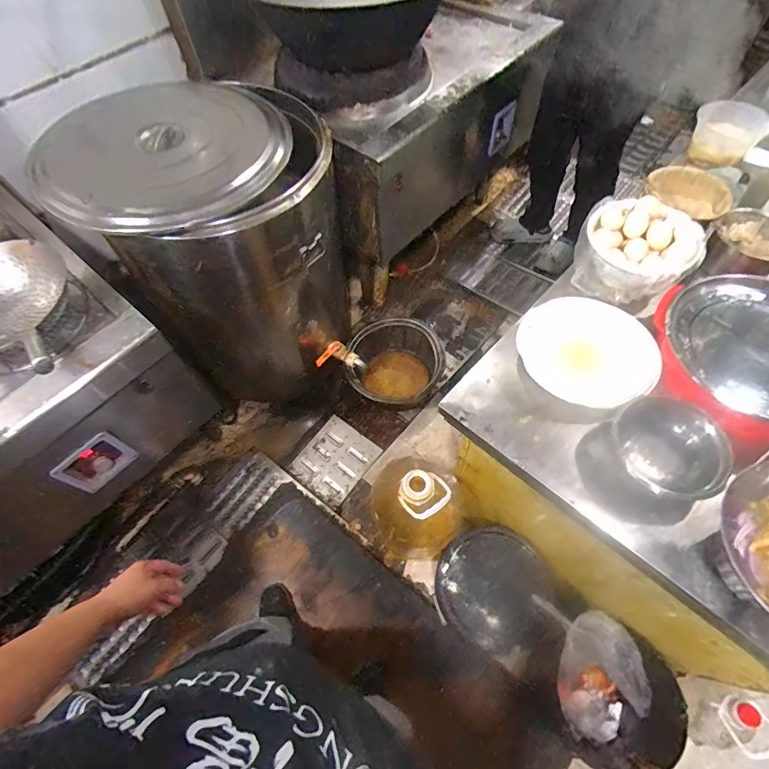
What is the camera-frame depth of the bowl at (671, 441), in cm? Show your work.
Edges: (614, 449), (731, 449)
Real span across the view ≈ 19.5 cm
Span in the image = 731 - 614 = 117 px
Focal length ≈ 420 px
Depth = focal length · real span / span in the image = 420 · 19.5 / 117 = 70.0 cm
